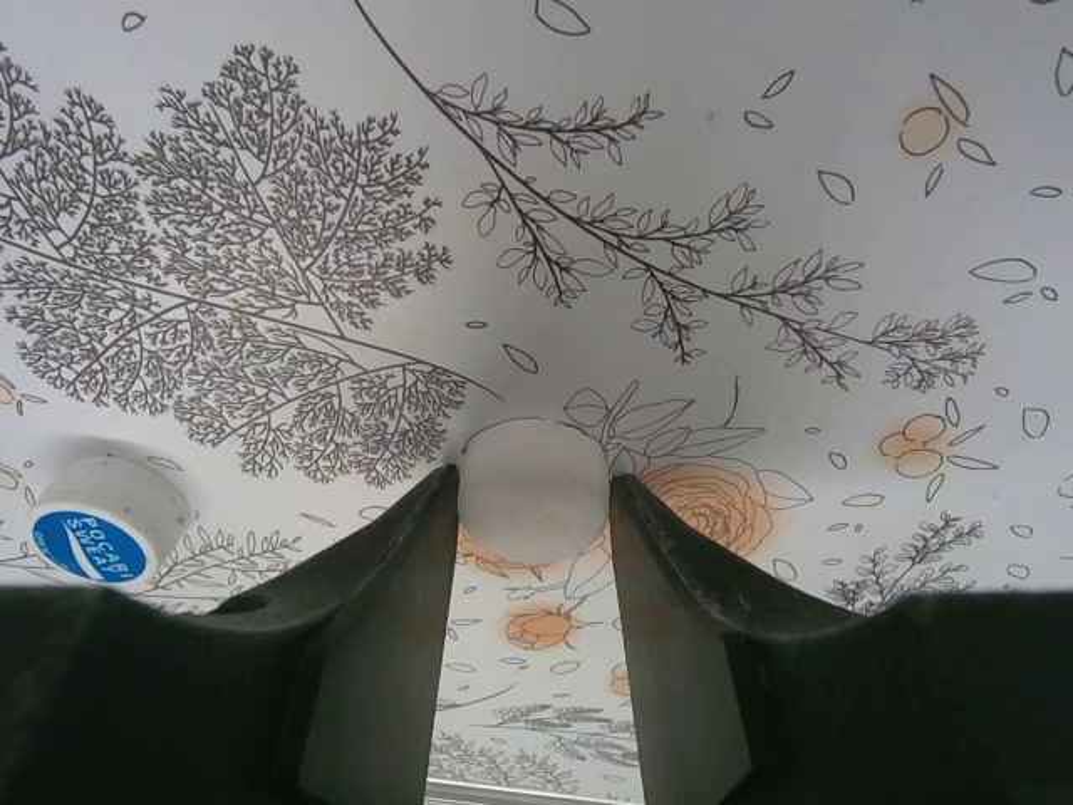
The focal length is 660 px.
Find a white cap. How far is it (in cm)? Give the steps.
Location: (535, 490)
Endpoints: (534, 418), (534, 566)
Span in pixels = 566 - 418 = 148 px
Physical span ≈ 3.3 cm
Distance from the camera = focal length * physical span / span in pixels = 660 * 3.3 / 148 = 14.7 cm
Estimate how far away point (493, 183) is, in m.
0.110
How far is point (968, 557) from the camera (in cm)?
15.9
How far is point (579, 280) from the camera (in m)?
0.119
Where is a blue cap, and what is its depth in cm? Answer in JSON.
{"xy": [101, 524], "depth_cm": 14.3}
